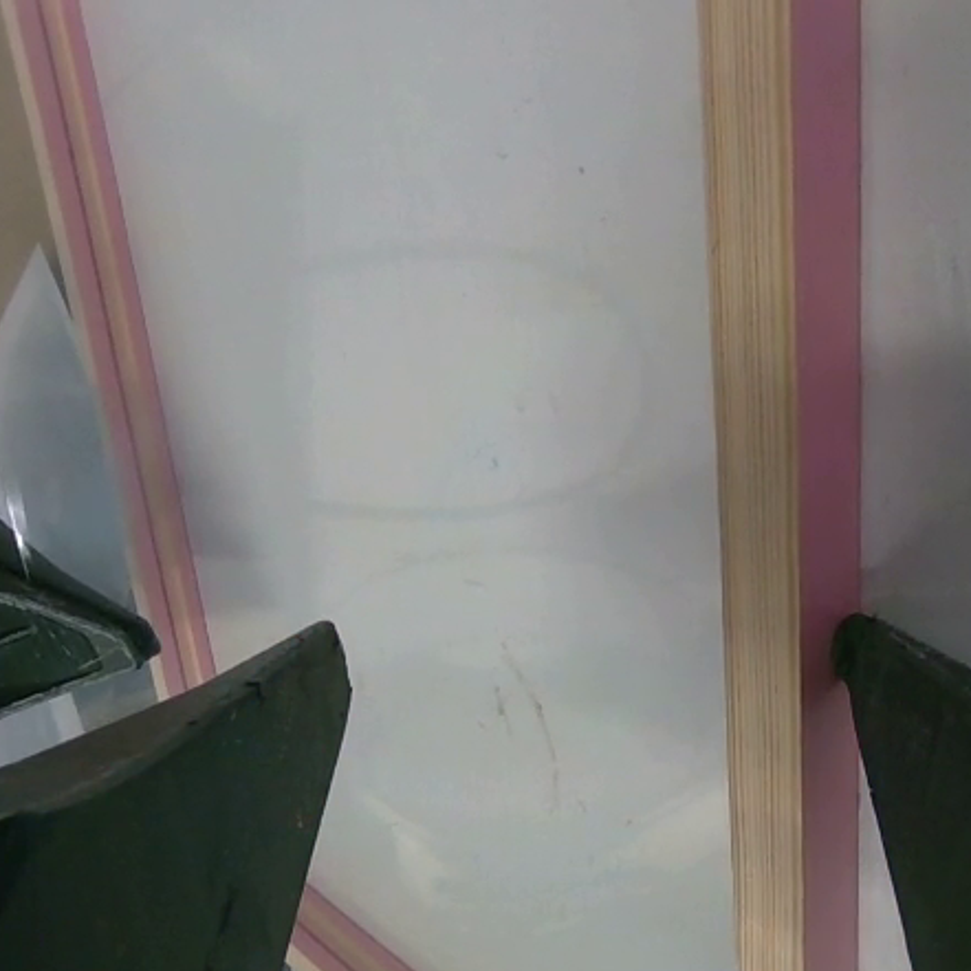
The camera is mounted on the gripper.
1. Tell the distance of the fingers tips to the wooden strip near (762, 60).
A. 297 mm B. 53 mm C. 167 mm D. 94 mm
D.
